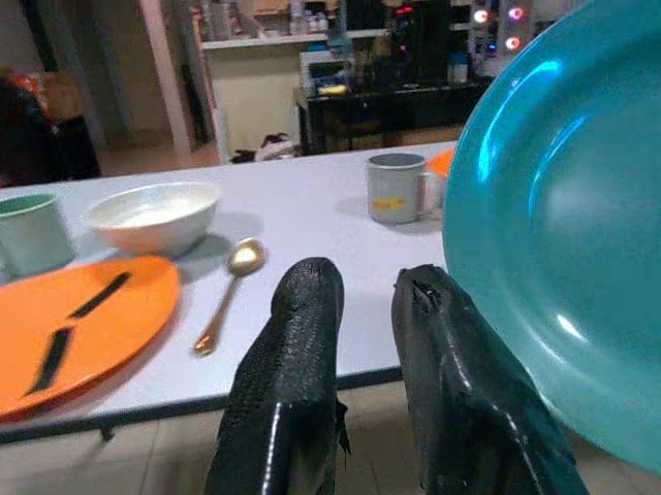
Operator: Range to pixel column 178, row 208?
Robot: roughly 56.6 centimetres
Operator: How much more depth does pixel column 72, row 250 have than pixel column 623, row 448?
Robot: roughly 36.6 centimetres
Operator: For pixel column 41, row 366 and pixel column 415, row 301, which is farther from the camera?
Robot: pixel column 41, row 366
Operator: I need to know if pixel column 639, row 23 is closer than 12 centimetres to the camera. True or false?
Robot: false
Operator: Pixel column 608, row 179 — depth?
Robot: roughly 17.6 centimetres
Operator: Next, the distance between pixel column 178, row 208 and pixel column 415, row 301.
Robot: roughly 53.8 centimetres
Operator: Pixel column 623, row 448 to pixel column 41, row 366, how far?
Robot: roughly 37.7 centimetres
